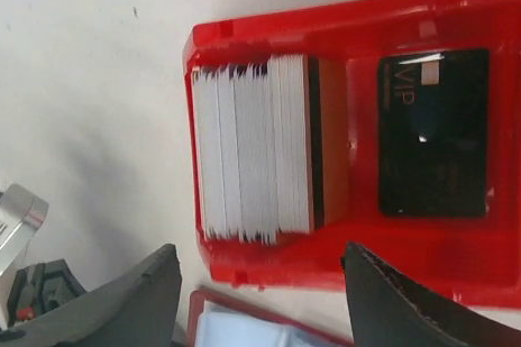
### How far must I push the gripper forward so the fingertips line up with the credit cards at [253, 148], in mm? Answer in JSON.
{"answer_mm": 75}

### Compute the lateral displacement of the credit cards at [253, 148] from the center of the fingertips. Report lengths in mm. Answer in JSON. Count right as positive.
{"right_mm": -7}

